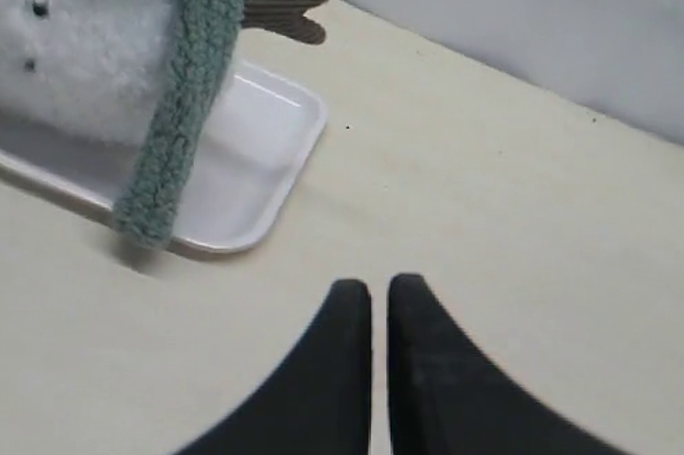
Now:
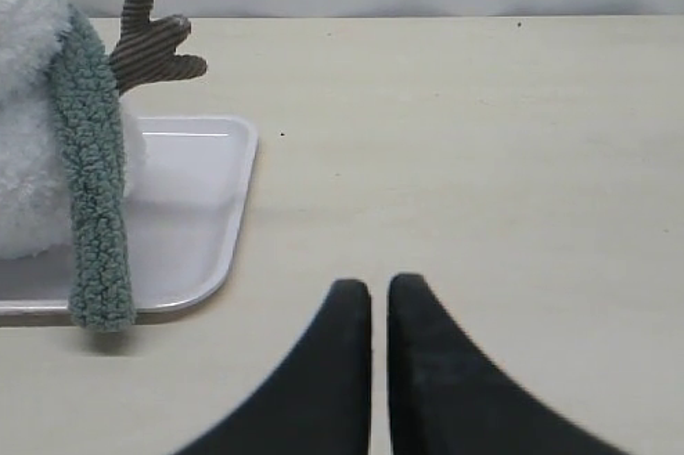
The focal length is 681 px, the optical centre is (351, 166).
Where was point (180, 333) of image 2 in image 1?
[200, 275]
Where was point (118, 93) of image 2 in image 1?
[239, 28]
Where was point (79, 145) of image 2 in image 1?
[190, 61]
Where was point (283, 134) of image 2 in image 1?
[348, 127]
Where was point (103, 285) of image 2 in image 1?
[154, 201]
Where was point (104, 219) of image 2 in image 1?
[182, 139]
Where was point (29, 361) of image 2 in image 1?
[52, 240]
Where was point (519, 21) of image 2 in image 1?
[595, 117]
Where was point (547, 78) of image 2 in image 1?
[608, 180]
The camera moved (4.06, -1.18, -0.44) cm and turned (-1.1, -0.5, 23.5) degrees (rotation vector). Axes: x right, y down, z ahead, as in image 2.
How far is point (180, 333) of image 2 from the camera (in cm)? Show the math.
Match in image 1: (200, 275)
Lens distortion: small
With the camera's turn undone = (200, 275) rotated by (1.1, 0.5, -23.5) degrees = (260, 311)
Parallax in x = 260 − 180 = 80 px
Pixels from centre = 260 − 351 = -91 px
Depth = (focal length × move right − pixels from centre × move ahead) ÷ parallax = (681 × 4.06 − (-91) × (-0.44)) ÷ 80 = (2764.86 − 40.04) ÷ 80 = 2724.82 ÷ 80 = 34.1 cm
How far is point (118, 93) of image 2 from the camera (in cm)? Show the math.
Match in image 1: (239, 28)
Lens distortion: small
With the camera's turn undone = (239, 28) rotated by (1.1, 0.5, -23.5) degrees = (196, 70)
Parallax in x = 196 − 118 = 78 px
Pixels from centre = 196 − 351 = -155 px
Depth = (focal length × move right − pixels from centre × move ahead) ÷ parallax = (681 × 4.06 − (-155) × (-0.44)) ÷ 78 = (2764.86 − 68.2) ÷ 78 = 2696.66 ÷ 78 = 34.6 cm
